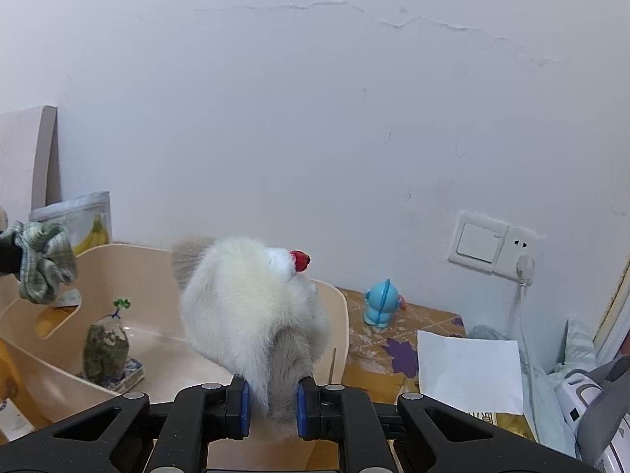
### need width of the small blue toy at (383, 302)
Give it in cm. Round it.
5 centimeters.

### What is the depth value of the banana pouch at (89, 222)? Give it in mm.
458 millimeters.

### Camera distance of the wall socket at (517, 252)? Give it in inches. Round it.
19 inches.

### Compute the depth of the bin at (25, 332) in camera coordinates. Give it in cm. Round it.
28 centimeters.

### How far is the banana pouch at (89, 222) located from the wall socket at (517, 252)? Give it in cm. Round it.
68 centimeters.

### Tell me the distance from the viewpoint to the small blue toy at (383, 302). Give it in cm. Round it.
49 centimeters.

